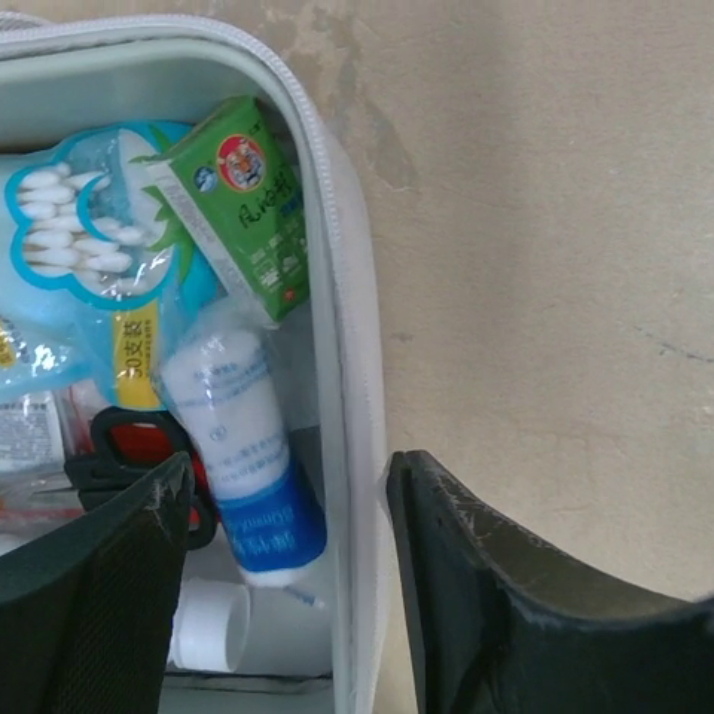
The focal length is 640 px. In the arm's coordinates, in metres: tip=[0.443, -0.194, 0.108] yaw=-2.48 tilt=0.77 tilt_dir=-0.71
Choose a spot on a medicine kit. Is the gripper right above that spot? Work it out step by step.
Medicine kit: at (353, 372)
Spot straight below the gripper: (313, 462)
Offset right in the image ≈ 0.010 m
Offset up in the image ≈ 0.023 m
Image right, in the arm's axes = (cos(yaw), sin(yaw)) = (cos(-2.48), sin(-2.48)) = (-0.789, -0.614)
Image up, in the arm's axes = (-sin(yaw), cos(yaw)) = (0.614, -0.789)
Move = offset right × image right + offset up × image up = 0.010 × (-0.789, -0.614) + 0.023 × (0.614, -0.789) = (0.006, -0.024) m
Goal = tip + move = (0.443, -0.194) + (0.006, -0.024) = (0.449, -0.218) m
Distance to move = √(0.006² + (-0.024)²) = 0.025 m
Lined up (within 0.02 m)? 0.025 ≥ 0.02, so no
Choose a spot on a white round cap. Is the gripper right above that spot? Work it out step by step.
White round cap: at (211, 625)
Spot straight below the gripper: (313, 462)
Offset right in the image ≈ -0.043 m
Offset up in the image ≈ -0.065 m
Image right, in the arm's axes = (cos(yaw), sin(yaw)) = (cos(-2.48), sin(-2.48)) = (-0.789, -0.614)
Image up, in the arm's axes = (-sin(yaw), cos(yaw)) = (0.614, -0.789)
Move = offset right × image right + offset up × image up = -0.043 × (-0.789, -0.614) + (-0.065) × (0.614, -0.789) = (-0.006, 0.078) m
Goal = tip + move = (0.443, -0.194) + (-0.006, 0.078) = (0.437, -0.116) m
Distance to move = √((-0.006)² + 0.078²) = 0.078 m
Lined up (within 0.02 m)? 0.078 ≥ 0.02, so no
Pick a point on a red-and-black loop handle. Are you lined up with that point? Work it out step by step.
Red-and-black loop handle: at (133, 439)
Spot straight below the gripper: (313, 462)
Offset right in the image ≈ -0.073 m
Offset up in the image ≈ -0.006 m (measured in the arm's xy plane; from this camera angle, the point appears above the landing spot)
Image right, in the arm's axes = (cos(yaw), sin(yaw)) = (cos(-2.48), sin(-2.48)) = (-0.789, -0.614)
Image up, in the arm's axes = (-sin(yaw), cos(yaw)) = (0.614, -0.789)
Move = offset right × image right + offset up × image up = -0.073 × (-0.789, -0.614) + (-0.006) × (0.614, -0.789) = (0.054, 0.050) m
Goal = tip + move = (0.443, -0.194) + (0.054, 0.050) = (0.497, -0.144) m
Distance to move = √(0.054² + 0.050²) = 0.074 m
Lined up (within 0.02 m)? 0.074 ≥ 0.02, so no
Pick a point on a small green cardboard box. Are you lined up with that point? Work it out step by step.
Small green cardboard box: at (252, 201)
Spot straight below the gripper: (313, 462)
Offset right in the image ≈ -0.023 m
Offset up in the image ≈ 0.067 m
Image right, in the arm's axes = (cos(yaw), sin(yaw)) = (cos(-2.48), sin(-2.48)) = (-0.789, -0.614)
Image up, in the arm's axes = (-sin(yaw), cos(yaw)) = (0.614, -0.789)
Move = offset right × image right + offset up × image up = -0.023 × (-0.789, -0.614) + 0.067 × (0.614, -0.789) = (0.059, -0.039) m
Goal = tip + move = (0.443, -0.194) + (0.059, -0.039) = (0.502, -0.233) m
Distance to move = √(0.059² + (-0.039)²) = 0.071 m
Lined up (within 0.02 m)? 0.071 ≥ 0.02, so no
